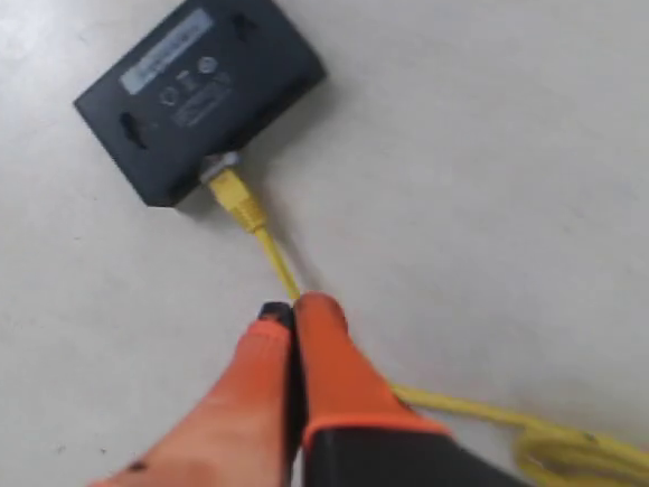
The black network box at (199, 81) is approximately 5 centimeters in width.
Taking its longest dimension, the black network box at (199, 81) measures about 8 centimeters.
